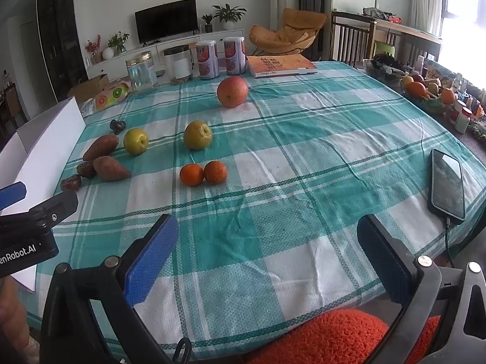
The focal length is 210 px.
**Question:** Check this for me: is the large red-orange fruit near (x=232, y=93) narrower than 15 cm? (Y/N)
**Answer:** Y

**Question:** Tell me the move, in the camera's own directions (left/right, up/down, forward/back), that brings the large red-orange fruit near (x=232, y=93) to where the orange book near (x=268, y=65) is.
**Answer:** 7.5 cm to the right, then 15.0 cm up, then 19.4 cm forward

